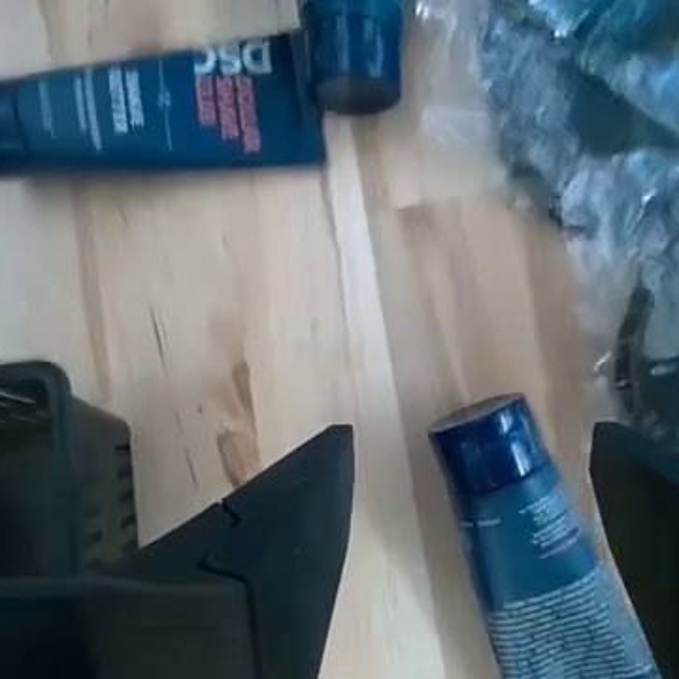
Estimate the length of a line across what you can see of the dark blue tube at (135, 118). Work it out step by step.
Real size ≈ 3.1 cm
Opposite edges: (127, 62), (142, 168)
Apparent size = sqrt((142 - 127)^2 + (168 - 62)^2) = 107 px
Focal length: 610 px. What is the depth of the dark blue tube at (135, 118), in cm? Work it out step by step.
Distance = focal length * real size / apparent size = 610 * 3.1 / 107 = 17.7 cm
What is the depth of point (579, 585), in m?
0.153
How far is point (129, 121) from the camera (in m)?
0.176
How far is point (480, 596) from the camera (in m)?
0.161
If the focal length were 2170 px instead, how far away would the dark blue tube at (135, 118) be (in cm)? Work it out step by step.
Distance = focal length * real size / apparent size = 2170 * 3.1 / 107 = 62.9 cm
